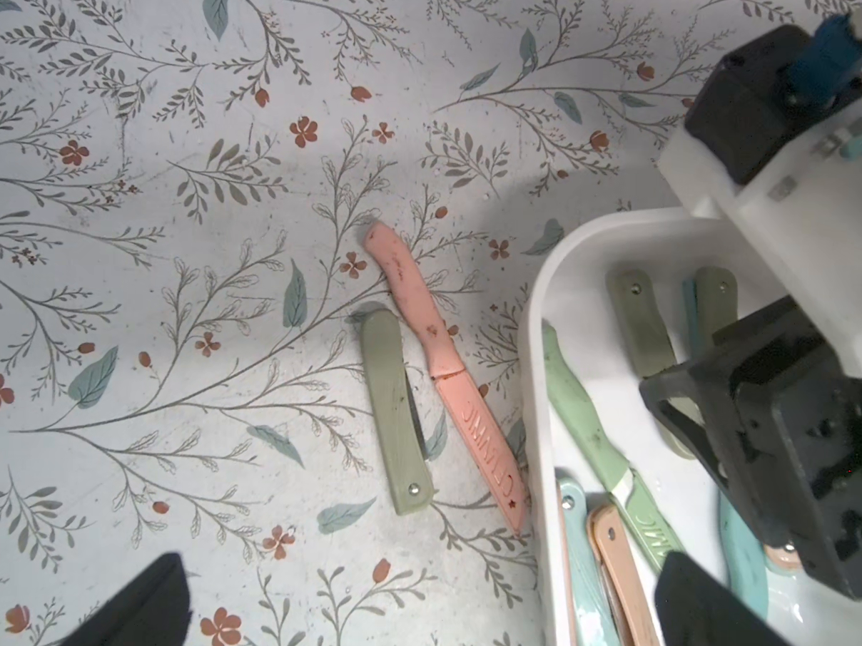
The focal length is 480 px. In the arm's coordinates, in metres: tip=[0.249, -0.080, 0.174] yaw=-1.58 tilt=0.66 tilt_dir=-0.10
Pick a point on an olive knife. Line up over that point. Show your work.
Olive knife: at (392, 411)
Where the gripper would land: (399, 468)
Offset right in the image ≈ -0.003 m
Offset up in the image ≈ 0.027 m
Image right, in the arm's axes = (cos(yaw), sin(yaw)) = (cos(-1.58), sin(-1.58)) = (-0.009, -1.000)
Image up, in the arm's axes = (-sin(yaw), cos(yaw)) = (1.000, -0.009)
Move = offset right · image right + offset up · image up = -0.003 · (-0.009, -1.000) + 0.027 · (1.000, -0.009) = (0.027, 0.003) m
Target = tip + move = (0.249, -0.080) + (0.027, 0.003) = (0.276, -0.077) m
Length of the move = √(0.027² + 0.003²) = 0.027 m
Lined up before moving (within 0.02 m)? 0.027 ≥ 0.02, so no
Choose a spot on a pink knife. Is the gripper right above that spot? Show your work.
Pink knife: at (432, 351)
Where the gripper would land: (399, 468)
Offset right in the image ≈ 0.017 m
Offset up in the image ≈ 0.056 m
Image right, in the arm's axes = (cos(yaw), sin(yaw)) = (cos(-1.58), sin(-1.58)) = (-0.009, -1.000)
Image up, in the arm's axes = (-sin(yaw), cos(yaw)) = (1.000, -0.009)
Move = offset right · image right + offset up · image up = 0.017 · (-0.009, -1.000) + 0.056 · (1.000, -0.009) = (0.056, -0.018) m
Target = tip + move = (0.249, -0.080) + (0.056, -0.018) = (0.305, -0.098) m
Length of the move = √(0.056² + (-0.018)²) = 0.059 m
Lined up (within 0.02 m)? 0.059 ≥ 0.02, so no
